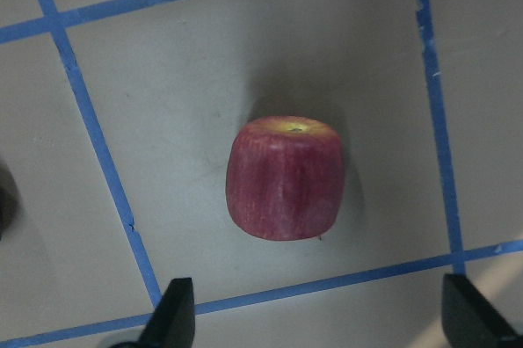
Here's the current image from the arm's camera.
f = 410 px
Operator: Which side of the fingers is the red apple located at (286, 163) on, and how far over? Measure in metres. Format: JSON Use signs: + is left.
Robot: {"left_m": 0.012}
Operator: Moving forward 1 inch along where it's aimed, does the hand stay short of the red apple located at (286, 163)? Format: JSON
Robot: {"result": true}
